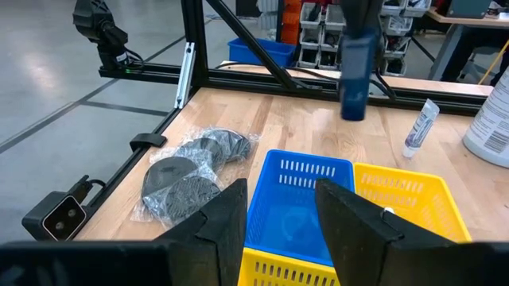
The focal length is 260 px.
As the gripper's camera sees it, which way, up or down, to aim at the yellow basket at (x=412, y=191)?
down

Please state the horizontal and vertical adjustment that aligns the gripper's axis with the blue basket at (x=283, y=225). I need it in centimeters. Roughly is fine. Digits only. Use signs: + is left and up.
-2, -16

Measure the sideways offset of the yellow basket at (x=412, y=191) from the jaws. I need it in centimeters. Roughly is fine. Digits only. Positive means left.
-19

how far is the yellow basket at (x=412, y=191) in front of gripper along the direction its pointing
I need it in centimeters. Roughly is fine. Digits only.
20

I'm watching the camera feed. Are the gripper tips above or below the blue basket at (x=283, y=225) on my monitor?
above

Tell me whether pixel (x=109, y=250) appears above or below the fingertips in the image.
below

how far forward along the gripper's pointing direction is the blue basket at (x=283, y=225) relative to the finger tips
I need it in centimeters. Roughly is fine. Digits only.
18

